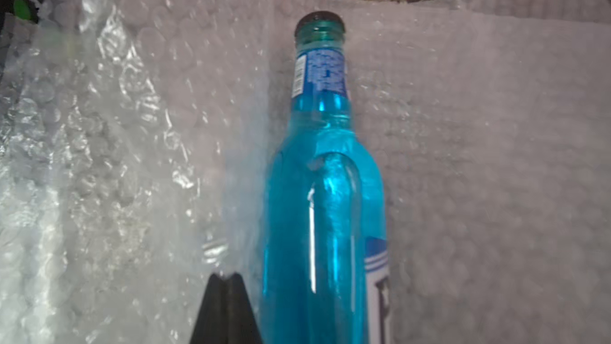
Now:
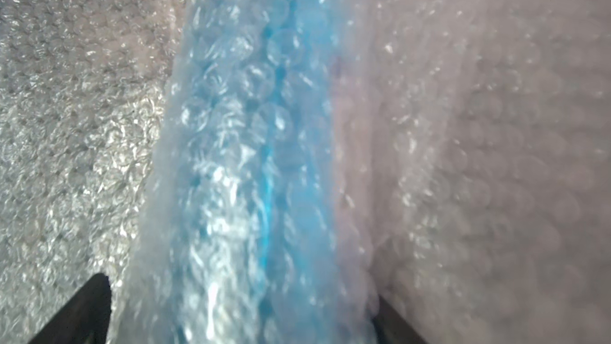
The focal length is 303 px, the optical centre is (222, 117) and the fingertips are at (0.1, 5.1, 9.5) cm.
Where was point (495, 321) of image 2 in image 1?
out of view
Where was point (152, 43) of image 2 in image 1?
[208, 158]
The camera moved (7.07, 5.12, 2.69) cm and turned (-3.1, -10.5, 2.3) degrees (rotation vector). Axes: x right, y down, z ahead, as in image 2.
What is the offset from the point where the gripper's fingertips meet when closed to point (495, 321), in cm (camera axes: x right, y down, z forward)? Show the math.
Same point in image 1: out of view, so can't triangulate
Depth by eye ≈ 9.3 cm
Right of the camera ≈ 8.4 cm
Down from the camera ≈ 5.9 cm
From the fingertips = (right, down, depth) - fingertips = (8.4, 5.9, 9.3) - (0.1, 5.1, 9.5) = (8.3, 0.8, -0.2) cm
Between the fingers? no
